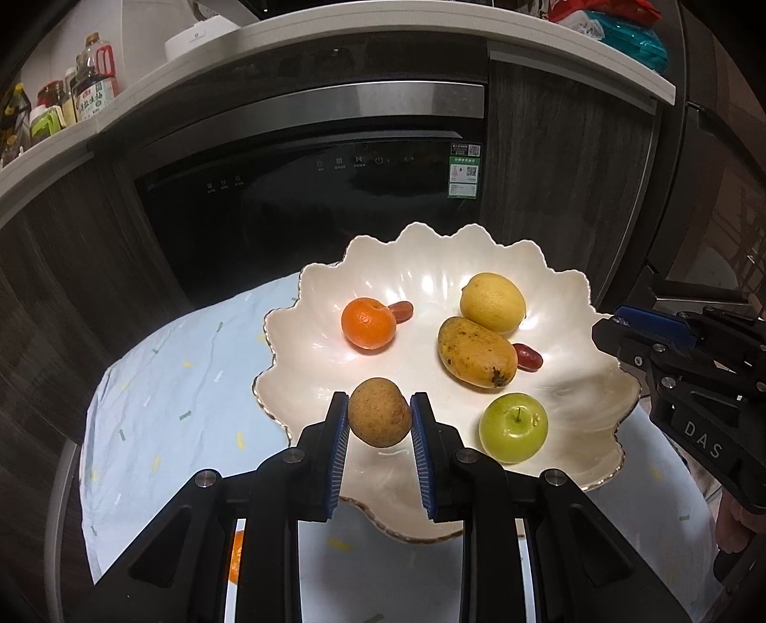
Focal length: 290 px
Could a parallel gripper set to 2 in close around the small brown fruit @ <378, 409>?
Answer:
yes
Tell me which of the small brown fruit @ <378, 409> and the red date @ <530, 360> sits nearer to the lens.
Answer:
the small brown fruit
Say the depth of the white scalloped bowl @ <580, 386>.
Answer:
20 cm
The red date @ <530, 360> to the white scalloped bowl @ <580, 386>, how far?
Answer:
5 cm
